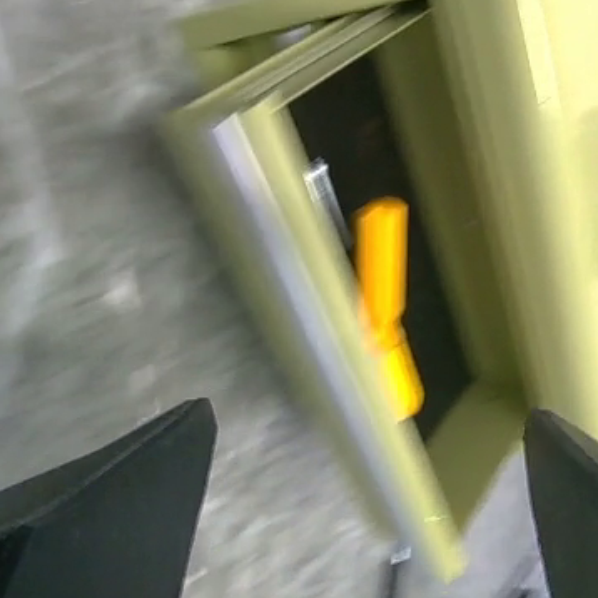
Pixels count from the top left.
gripper needs to avoid the open drawer seen at [309, 331] — move left or right? right
Camera directions only: what left/right, up/down and forward/back move takes the open drawer seen at [309, 331] to the orange-handled screwdriver seen at [386, 321]? Round it. right 3 cm; up 1 cm; forward 6 cm
